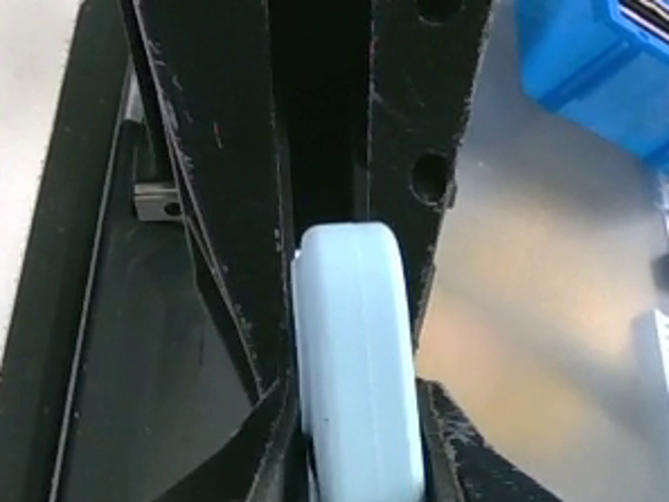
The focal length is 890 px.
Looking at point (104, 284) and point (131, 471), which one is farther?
point (104, 284)

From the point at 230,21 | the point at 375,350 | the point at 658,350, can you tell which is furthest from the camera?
the point at 658,350

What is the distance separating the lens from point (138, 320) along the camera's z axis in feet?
1.53

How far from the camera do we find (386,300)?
10.9 cm

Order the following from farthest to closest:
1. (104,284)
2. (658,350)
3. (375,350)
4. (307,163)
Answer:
(658,350), (104,284), (307,163), (375,350)

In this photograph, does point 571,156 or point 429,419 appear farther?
point 571,156

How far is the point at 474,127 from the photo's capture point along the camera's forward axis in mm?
707

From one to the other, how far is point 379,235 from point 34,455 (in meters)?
0.35

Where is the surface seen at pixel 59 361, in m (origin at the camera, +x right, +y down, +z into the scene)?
(-0.136, 0.055, 0.441)

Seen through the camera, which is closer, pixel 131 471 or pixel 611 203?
pixel 131 471

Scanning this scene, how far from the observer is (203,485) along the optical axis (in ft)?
0.32

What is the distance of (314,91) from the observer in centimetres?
17.9

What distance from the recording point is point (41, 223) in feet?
1.54

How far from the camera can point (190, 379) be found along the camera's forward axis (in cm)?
46.8

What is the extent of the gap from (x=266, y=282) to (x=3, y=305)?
300 mm

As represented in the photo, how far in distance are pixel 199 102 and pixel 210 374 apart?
0.33 meters

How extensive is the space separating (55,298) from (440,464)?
38.4cm

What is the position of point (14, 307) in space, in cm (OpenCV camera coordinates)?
(-15.7, 2.8, 44.0)

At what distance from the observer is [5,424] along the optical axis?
0.41 meters

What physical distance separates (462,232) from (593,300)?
13.8 centimetres

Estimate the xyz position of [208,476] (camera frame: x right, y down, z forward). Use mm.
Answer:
(-14, 26, 100)

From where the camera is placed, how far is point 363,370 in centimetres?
10.6

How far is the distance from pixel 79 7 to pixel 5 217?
0.514 ft
